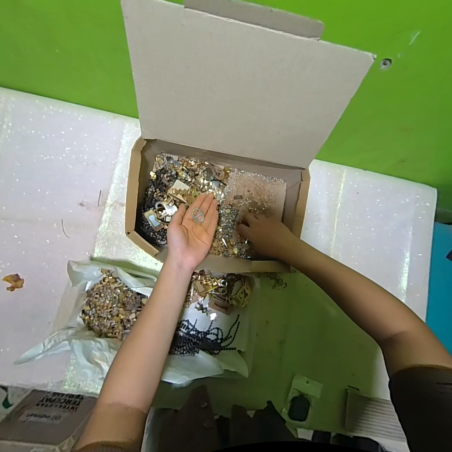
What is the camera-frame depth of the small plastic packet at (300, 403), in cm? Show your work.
Opposite edges: (309, 378), (294, 423)
Real size across the view ≈ 10.4 cm
Apparent size = √((309 - 294)² + (423 - 378)²) = 47 px
Focal length ≈ 220 px
Depth = focal length · real size / apparent size = 220 · 10.4 / 47 = 48.7 cm
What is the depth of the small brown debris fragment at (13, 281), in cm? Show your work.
Opposite edges: (6, 288), (24, 281)
Real size across the view ≈ 4.1 cm
Apparent size = √((24 - 6)² + (288 - 281)²) = 19 px
Depth = focal length · real size / apparent size = 220 · 4.1 / 19 = 47.5 cm
